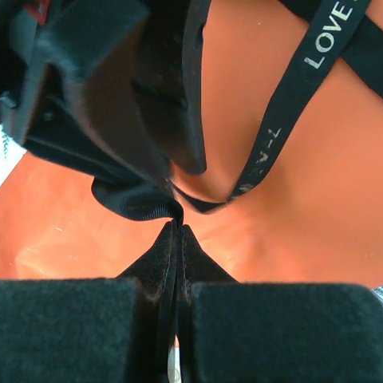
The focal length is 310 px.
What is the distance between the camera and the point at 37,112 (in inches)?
3.61

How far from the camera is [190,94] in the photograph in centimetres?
12.6

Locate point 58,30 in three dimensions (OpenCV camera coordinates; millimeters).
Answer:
(-23, -28, 54)

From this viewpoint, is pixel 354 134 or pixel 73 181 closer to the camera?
pixel 354 134

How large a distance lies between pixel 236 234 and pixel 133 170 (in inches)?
4.42

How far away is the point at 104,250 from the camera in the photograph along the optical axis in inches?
8.88

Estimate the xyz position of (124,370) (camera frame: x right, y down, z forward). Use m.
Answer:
(-0.007, 0.019, 0.034)

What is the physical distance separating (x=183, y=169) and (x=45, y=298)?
145 millimetres

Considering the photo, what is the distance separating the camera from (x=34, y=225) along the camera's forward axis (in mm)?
225

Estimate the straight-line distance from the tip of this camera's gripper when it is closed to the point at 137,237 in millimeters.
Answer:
82

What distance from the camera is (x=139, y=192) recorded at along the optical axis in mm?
144

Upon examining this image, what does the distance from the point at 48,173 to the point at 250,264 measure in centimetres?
15.6

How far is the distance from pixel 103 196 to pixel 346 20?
169 millimetres

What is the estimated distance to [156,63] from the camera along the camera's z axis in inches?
4.55

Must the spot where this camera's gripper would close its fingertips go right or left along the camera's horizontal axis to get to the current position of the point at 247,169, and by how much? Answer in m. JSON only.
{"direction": "right", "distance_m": 0.042}

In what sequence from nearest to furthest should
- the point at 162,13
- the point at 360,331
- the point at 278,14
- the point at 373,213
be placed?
the point at 360,331 → the point at 162,13 → the point at 373,213 → the point at 278,14

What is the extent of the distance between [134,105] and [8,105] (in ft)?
0.133

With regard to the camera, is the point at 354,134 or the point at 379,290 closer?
the point at 354,134

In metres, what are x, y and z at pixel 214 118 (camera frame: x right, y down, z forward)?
(0.015, -0.050, 0.214)

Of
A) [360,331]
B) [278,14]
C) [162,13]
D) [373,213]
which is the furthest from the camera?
[278,14]

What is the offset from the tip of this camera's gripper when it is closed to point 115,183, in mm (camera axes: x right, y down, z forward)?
(-29, -22, -3)

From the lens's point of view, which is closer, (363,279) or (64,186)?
(363,279)

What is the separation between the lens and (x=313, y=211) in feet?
0.635

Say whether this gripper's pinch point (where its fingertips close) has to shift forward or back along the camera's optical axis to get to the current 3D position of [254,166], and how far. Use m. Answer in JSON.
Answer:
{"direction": "forward", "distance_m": 0.053}

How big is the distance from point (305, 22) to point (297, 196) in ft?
0.368

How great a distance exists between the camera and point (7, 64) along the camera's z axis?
0.297ft

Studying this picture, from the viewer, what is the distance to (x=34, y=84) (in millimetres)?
71
